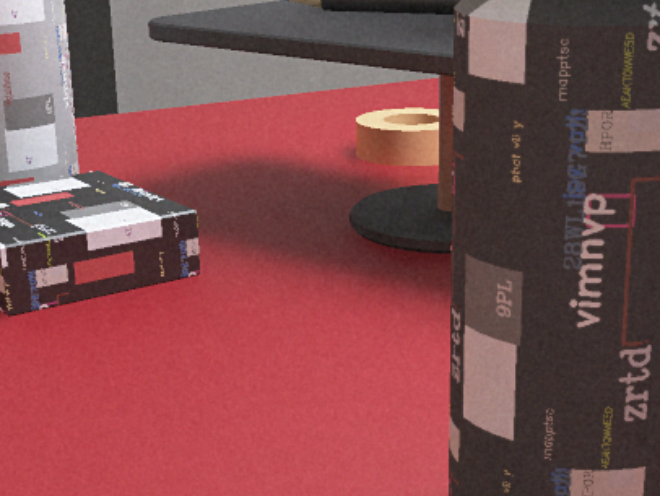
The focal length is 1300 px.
more distant of the point at (363, 230) / the jar at (592, 230) = the point at (363, 230)
viewer distance to the point at (31, 231) = 48.6 cm
depth reading for the point at (374, 345) = 44.1 cm
farther from lens, the point at (503, 49) or the point at (21, 391) = the point at (21, 391)
the point at (311, 296) camera distance = 49.1 cm
the point at (498, 454) z distance from camera = 28.7 cm
